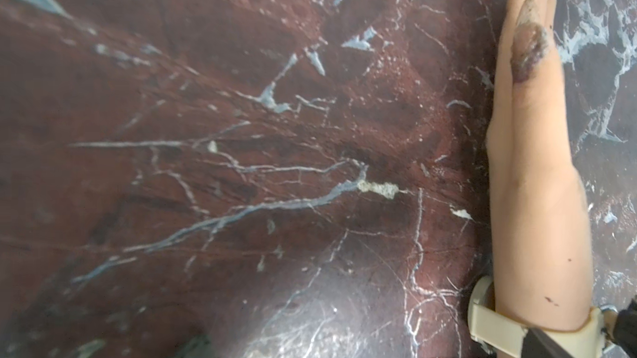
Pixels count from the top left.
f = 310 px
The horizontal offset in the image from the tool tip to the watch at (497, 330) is six centimetres right.
